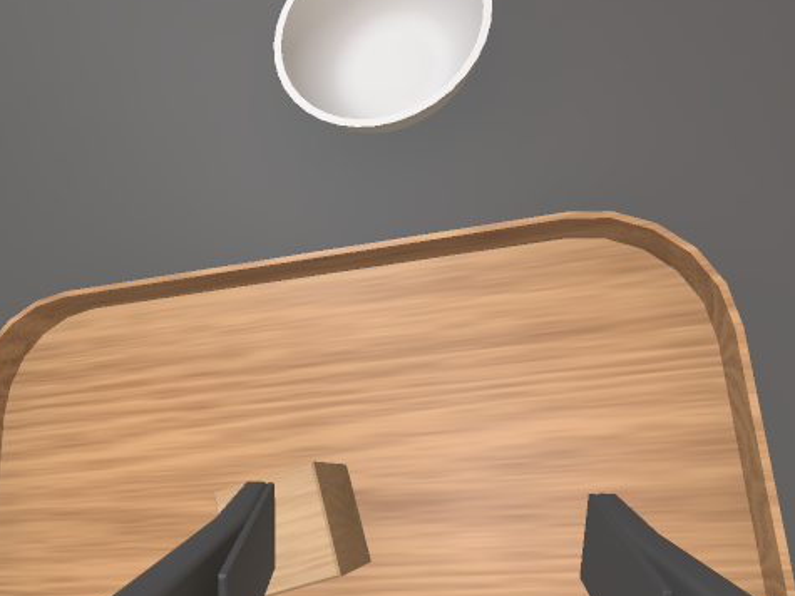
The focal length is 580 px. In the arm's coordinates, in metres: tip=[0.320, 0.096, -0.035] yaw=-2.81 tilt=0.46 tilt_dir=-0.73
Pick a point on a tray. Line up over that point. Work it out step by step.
Tray: pixel (452, 506)
Spot straight below the gripper: (458, 516)
Gap right in the image ≈ -0.002 m
Gap up in the image ≈ 0.004 m
Image right, in the arm's axes = (cos(yaw), sin(yaw)) = (cos(-2.81), sin(-2.81)) = (-0.946, -0.326)
Image up, in the arm's axes = (-sin(yaw), cos(yaw)) = (0.326, -0.946)
Move = gap right × image right + gap up × image up = -0.002 × (-0.946, -0.326) + 0.004 × (0.326, -0.946) = (0.003, -0.003) m
New position = tip + move = (0.320, 0.096) + (0.003, -0.003) = (0.323, 0.093) m
Length of the move = √(0.003² + (-0.003)²) = 0.004 m
Lined up to begin with (within 0.02 m)? 0.004 < 0.02, so yes
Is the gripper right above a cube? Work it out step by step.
Cube: pixel (312, 524)
Spot straight below the gripper: (458, 516)
Gap right in the image ≈ -0.039 m
Gap up in the image ≈ -0.002 m
Image right, in the arm's axes = (cos(yaw), sin(yaw)) = (cos(-2.81), sin(-2.81)) = (-0.946, -0.326)
Image up, in the arm's axes = (-sin(yaw), cos(yaw)) = (0.326, -0.946)
Move = gap right × image right + gap up × image up = -0.039 × (-0.946, -0.326) + (-0.002) × (0.326, -0.946) = (0.036, 0.015) m
New position = tip + move = (0.320, 0.096) + (0.036, 0.015) = (0.356, 0.111) m
Length of the move = √(0.036² + 0.015²) = 0.039 m
Lined up (within 0.02 m)? 0.039 ≥ 0.02, so no
